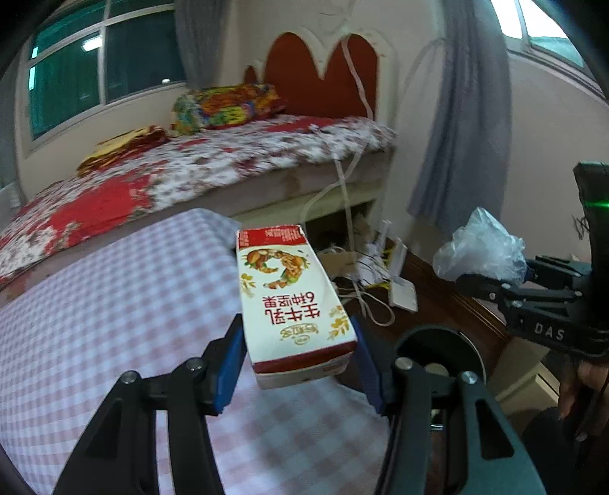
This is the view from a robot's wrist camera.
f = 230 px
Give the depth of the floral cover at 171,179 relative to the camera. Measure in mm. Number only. 440
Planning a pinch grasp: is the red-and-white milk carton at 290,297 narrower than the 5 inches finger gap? Yes.
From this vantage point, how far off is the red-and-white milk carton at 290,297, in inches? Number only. 4.6
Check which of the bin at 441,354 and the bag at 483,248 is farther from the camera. bin
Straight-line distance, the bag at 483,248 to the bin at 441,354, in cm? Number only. 45.5
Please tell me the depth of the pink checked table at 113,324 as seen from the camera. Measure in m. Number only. 0.225
